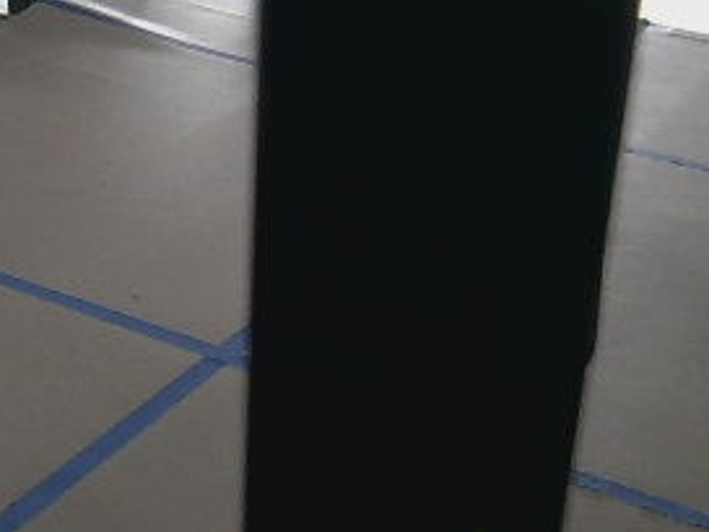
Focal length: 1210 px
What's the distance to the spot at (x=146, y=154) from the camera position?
roughly 702 mm
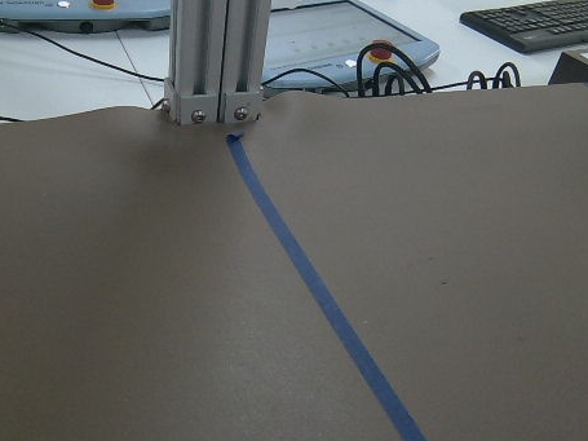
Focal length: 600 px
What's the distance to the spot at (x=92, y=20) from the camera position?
roughly 741 mm
